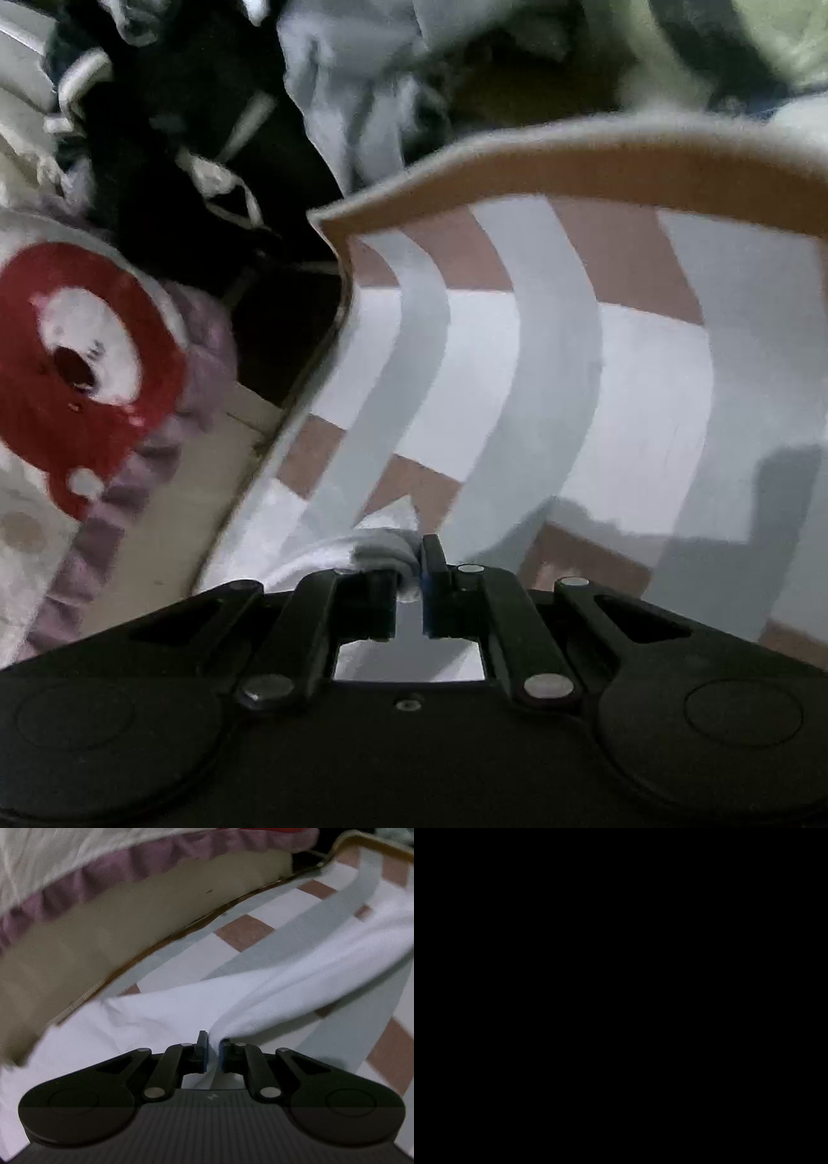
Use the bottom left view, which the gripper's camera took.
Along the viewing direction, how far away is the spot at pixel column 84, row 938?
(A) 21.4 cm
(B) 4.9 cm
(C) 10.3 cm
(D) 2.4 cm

(A)

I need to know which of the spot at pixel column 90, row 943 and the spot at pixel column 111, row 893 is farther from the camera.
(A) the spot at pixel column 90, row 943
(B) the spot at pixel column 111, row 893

(A)

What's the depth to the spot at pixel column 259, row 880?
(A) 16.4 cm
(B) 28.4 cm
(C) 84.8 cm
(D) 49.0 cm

(B)

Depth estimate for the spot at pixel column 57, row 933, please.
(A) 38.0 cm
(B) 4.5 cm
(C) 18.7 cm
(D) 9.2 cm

(C)

